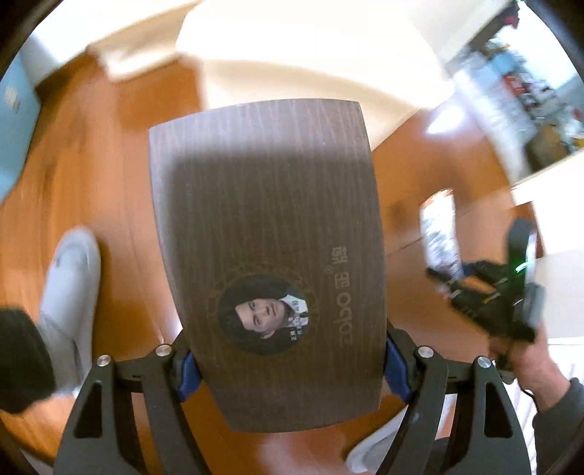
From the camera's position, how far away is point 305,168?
3.08 inches

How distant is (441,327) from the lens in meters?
0.37

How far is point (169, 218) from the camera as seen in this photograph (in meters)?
0.08

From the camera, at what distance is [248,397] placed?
90 mm

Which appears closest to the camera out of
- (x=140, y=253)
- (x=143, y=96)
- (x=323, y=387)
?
(x=323, y=387)

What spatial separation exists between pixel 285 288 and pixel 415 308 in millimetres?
378

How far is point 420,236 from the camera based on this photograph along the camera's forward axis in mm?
396

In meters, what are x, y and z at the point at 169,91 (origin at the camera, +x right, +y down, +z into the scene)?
(-0.257, -0.330, 0.340)

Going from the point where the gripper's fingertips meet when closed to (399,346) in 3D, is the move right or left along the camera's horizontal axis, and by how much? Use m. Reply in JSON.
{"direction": "right", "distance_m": 0.048}

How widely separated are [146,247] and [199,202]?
0.28 meters

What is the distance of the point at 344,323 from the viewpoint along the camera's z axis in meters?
0.09

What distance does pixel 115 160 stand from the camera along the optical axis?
295mm

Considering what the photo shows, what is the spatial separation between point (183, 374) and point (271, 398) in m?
0.05

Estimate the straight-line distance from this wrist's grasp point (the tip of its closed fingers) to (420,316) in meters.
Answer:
0.35

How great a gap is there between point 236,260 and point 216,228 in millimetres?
14

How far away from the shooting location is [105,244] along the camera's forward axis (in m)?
0.27

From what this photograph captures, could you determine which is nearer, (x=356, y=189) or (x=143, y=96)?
(x=356, y=189)

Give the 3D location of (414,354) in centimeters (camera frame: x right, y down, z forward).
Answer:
(5.2, 4.5, 7.6)

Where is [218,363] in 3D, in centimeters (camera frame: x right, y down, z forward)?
(-3.2, 5.1, 8.6)

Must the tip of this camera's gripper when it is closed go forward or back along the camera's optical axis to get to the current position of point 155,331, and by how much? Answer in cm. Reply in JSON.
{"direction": "forward", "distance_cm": 13.7}

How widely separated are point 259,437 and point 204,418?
9.4 centimetres

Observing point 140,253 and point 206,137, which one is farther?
point 140,253

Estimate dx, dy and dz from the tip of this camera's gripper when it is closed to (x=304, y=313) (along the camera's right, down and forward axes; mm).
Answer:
(6, -9, -44)

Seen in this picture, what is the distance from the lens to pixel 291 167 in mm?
78

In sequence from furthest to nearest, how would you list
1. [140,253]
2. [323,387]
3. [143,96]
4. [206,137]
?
[143,96]
[140,253]
[323,387]
[206,137]

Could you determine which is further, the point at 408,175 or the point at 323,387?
the point at 408,175

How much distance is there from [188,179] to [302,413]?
0.400ft
